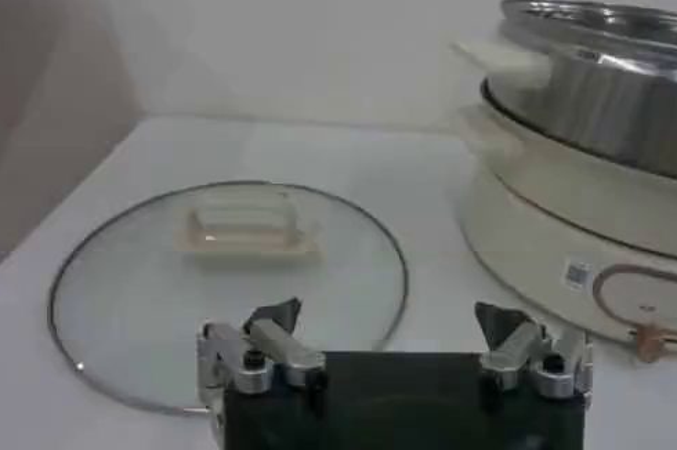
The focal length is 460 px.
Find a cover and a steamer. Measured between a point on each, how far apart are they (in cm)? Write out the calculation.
Cover: at (227, 287), depth ≈ 37.6 cm
Steamer: at (650, 94), depth ≈ 27.5 cm
Gap in the image plane ≈ 31.9 cm
Depth gap = 37.6 - 27.5 = 10.1 cm
Distance = √(gap in the image plane² + depth gap²) = √(31.9² + 10.1²) = 33.5 cm
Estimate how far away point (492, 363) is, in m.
0.126
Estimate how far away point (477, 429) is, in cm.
10.8
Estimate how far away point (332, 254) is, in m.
0.426
